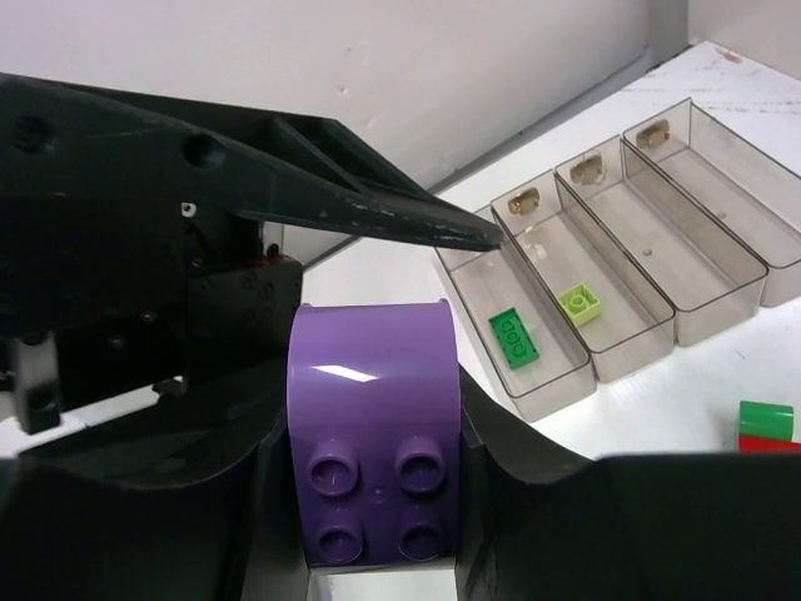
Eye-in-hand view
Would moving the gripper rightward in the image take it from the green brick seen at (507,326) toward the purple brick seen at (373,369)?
No.

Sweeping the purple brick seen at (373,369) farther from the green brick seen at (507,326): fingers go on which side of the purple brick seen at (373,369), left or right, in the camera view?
Right.

